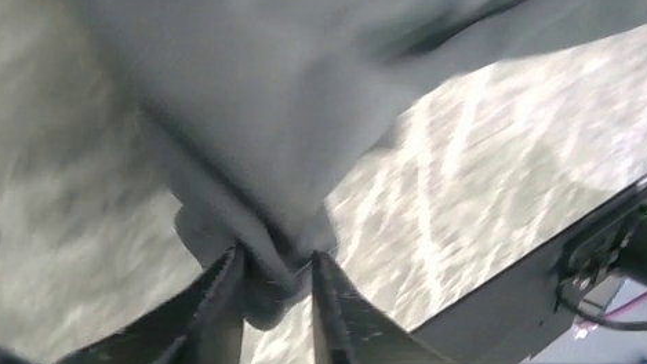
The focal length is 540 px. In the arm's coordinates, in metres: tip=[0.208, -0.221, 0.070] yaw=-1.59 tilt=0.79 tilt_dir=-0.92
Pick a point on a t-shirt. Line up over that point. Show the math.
T-shirt: at (262, 124)
Going straight down, the gripper lands at: (242, 234)
Offset right in the picture: about 0.022 m
Offset up in the picture: about 0.024 m
Picture right, in the arm's axes = (cos(yaw), sin(yaw)) = (cos(-1.59), sin(-1.59)) = (-0.019, -1.000)
Picture up, in the arm's axes = (-sin(yaw), cos(yaw)) = (1.000, -0.019)
Move = offset right * picture right + offset up * picture up = 0.022 * (-0.019, -1.000) + 0.024 * (1.000, -0.019) = (0.024, -0.022) m
New position = tip + move = (0.208, -0.221) + (0.024, -0.022) = (0.232, -0.243) m
Distance to move = sqrt(0.024^2 + (-0.022)^2) = 0.033 m
Lined up to begin with (within 0.02 m)? 0.033 >= 0.02, so no
